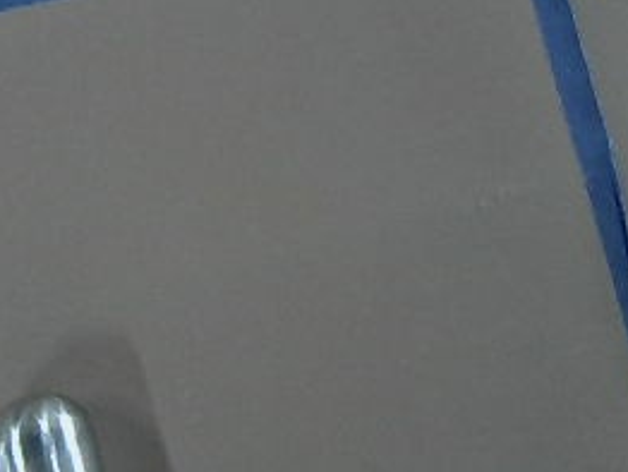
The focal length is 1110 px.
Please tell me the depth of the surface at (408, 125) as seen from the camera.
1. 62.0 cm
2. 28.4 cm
2
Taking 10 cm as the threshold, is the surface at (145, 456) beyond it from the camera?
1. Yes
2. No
1
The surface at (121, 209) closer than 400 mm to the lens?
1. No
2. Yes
2
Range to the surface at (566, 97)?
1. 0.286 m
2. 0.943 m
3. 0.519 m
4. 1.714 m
1
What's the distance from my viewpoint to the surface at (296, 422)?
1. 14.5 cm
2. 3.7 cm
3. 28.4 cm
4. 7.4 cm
3
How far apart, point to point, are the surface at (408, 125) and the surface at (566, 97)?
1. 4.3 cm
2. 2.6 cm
1
